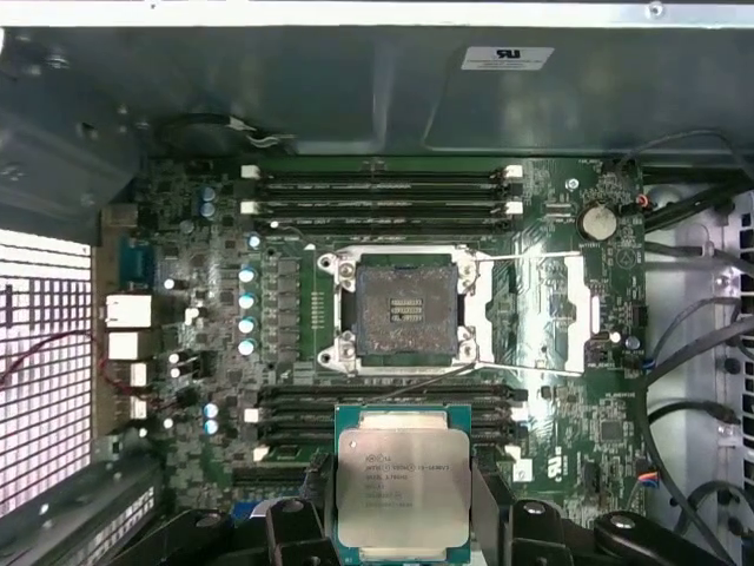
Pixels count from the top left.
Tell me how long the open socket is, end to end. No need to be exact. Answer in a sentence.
I'd guess 14 centimeters.
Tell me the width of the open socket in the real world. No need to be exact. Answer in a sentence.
That'd be about 7 centimeters.
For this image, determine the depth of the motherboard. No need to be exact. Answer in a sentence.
It's about 27 centimeters away.
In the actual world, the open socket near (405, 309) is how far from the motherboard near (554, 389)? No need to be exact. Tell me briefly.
roughly 10 centimeters
